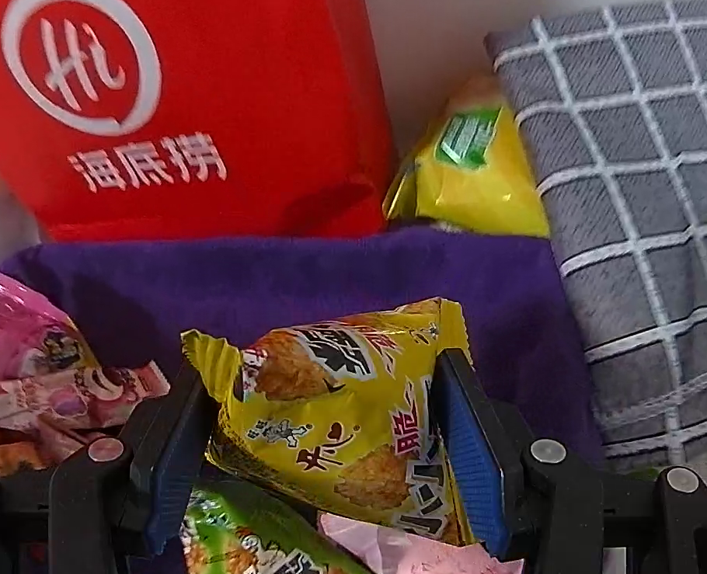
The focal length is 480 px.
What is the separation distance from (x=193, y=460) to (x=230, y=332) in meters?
0.166

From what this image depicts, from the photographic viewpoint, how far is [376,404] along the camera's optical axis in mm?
99

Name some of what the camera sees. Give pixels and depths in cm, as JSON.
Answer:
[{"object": "yellow bag", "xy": [474, 164], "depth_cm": 22.8}, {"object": "yellow crisp packet", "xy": [342, 420], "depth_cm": 9.7}, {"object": "purple cloth", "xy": [319, 280], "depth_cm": 24.3}]

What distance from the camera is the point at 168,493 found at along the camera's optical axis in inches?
2.91

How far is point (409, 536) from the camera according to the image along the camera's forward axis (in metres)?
0.143

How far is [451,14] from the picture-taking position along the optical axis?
0.811ft

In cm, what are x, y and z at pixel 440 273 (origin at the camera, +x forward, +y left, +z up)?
(22.3, -4.1, 0.6)

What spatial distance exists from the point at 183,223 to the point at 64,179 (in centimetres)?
7.7

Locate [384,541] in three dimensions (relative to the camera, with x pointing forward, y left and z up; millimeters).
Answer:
(146, -11, -87)

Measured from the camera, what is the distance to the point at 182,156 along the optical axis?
209 mm

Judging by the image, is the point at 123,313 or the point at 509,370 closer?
the point at 509,370

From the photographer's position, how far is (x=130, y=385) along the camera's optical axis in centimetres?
22.3

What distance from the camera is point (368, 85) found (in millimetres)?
231

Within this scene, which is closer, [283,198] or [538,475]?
[538,475]

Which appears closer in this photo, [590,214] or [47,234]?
[590,214]

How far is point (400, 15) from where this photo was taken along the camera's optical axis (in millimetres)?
251

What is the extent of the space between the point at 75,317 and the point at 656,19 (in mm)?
399

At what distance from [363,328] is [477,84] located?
21.0 cm
